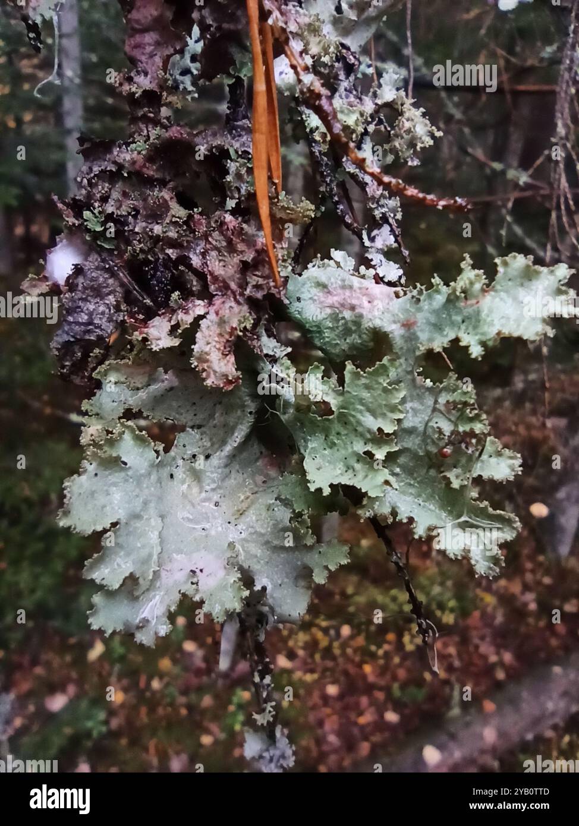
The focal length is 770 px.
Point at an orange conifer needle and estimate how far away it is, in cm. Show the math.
Position in the image: (273, 109)
Endpoints: (266, 23), (277, 192)
Span in pixels = √((277 − 266)² + (192 − 23)²) = 169 px
Real span ≈ 2.4 cm
Depth = focal length × real span ÷ span in pixels = 770 × 2.4 ÷ 169 = 10.9 cm
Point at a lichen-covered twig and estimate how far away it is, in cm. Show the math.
Position in the image: (413, 597)
Endpoints: (375, 516), (438, 671)
Span in pixels = √((438 − 375)² + (671 − 516)²) = 167 px
Real span ≈ 2.9 cm
Depth = focal length × real span ÷ span in pixels = 770 × 2.9 ÷ 167 = 13.4 cm
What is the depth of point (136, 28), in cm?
11.3
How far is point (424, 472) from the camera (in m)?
0.113
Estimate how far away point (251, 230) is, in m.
0.112
